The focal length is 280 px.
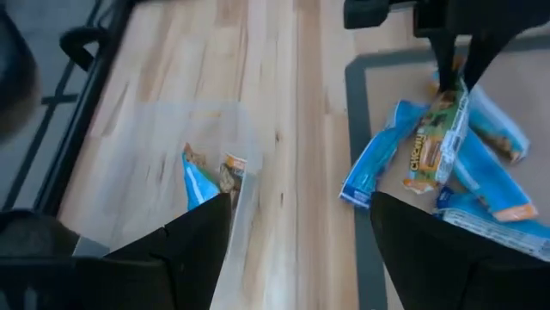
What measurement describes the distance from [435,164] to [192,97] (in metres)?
0.321

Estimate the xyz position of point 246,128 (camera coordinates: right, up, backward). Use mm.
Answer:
(-40, 38, -360)

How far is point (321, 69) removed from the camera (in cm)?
37.4

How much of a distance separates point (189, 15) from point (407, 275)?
0.537 m

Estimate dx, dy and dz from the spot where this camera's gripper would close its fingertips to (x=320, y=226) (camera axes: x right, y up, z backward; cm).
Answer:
(3.4, -5.1, -17.8)

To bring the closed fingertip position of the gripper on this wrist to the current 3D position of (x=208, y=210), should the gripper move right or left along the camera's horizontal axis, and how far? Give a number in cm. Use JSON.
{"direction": "left", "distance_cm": 3.2}

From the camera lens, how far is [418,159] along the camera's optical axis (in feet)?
0.846

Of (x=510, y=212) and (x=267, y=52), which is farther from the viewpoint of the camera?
(x=267, y=52)

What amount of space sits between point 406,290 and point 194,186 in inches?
9.71

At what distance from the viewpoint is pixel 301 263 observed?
0.904 feet

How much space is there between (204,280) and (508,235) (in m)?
0.267

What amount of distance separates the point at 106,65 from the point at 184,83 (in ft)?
0.559

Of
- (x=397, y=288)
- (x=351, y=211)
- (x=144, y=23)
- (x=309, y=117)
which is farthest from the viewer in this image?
(x=144, y=23)

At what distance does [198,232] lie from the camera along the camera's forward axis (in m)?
0.074

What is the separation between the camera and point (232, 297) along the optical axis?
0.907ft

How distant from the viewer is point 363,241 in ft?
0.890

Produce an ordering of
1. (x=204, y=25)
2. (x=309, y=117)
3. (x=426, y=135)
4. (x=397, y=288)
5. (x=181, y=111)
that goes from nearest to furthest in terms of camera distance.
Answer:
1. (x=397, y=288)
2. (x=426, y=135)
3. (x=309, y=117)
4. (x=181, y=111)
5. (x=204, y=25)

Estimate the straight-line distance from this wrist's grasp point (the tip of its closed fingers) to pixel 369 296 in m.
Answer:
0.191

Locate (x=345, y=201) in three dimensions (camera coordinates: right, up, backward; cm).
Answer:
(6.9, -4.3, -28.1)

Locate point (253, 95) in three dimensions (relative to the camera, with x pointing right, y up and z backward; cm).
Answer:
(-3.2, 8.6, -38.1)

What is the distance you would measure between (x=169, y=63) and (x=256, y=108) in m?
0.188

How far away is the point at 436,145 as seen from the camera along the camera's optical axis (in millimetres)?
248

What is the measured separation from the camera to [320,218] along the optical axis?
291 mm

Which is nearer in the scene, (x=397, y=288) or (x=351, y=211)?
(x=397, y=288)

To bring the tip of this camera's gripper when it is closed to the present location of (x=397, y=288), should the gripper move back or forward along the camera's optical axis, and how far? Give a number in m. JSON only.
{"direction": "back", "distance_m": 0.022}

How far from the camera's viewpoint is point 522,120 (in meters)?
0.286
